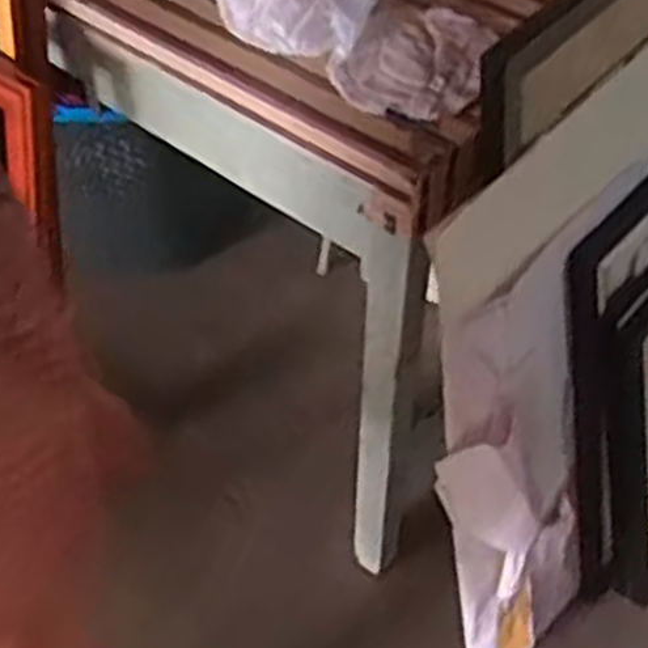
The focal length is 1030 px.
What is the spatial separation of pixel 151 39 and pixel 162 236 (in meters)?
0.679

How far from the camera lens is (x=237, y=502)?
160.9 cm

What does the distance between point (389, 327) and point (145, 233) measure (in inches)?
29.73

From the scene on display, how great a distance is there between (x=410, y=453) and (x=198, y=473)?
0.423 m

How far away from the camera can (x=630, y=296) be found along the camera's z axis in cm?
124.0

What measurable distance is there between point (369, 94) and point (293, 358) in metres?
0.936

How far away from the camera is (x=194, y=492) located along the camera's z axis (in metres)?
1.608

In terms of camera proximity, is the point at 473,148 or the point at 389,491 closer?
the point at 473,148

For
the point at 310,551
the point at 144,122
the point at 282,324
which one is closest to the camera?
the point at 144,122

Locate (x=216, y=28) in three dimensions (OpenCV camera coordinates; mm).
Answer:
(-115, -312, 1110)

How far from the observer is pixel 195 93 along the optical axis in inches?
43.52

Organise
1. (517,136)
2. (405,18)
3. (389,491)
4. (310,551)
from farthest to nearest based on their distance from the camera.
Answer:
(310,551), (389,491), (405,18), (517,136)

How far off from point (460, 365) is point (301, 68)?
0.338 m

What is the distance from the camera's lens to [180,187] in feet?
5.712

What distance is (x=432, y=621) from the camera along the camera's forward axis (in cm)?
151.3

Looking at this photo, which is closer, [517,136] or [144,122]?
[517,136]

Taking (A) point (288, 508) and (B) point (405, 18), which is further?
(A) point (288, 508)

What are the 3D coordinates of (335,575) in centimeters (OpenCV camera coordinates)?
(1.8, 38.4, 156.5)

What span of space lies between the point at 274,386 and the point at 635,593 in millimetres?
727

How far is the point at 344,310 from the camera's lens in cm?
190.2

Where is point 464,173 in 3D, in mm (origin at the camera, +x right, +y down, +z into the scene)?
(130, -140, 994)

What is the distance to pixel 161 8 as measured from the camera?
1.133m

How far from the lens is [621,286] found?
1.215m
